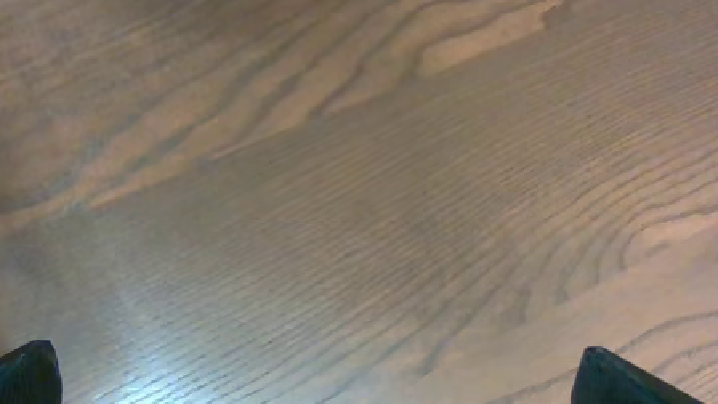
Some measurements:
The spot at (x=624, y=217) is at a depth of 38.9 centimetres.
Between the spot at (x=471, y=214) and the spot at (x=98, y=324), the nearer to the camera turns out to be the spot at (x=98, y=324).
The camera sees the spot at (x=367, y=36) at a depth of 33.7 centimetres.
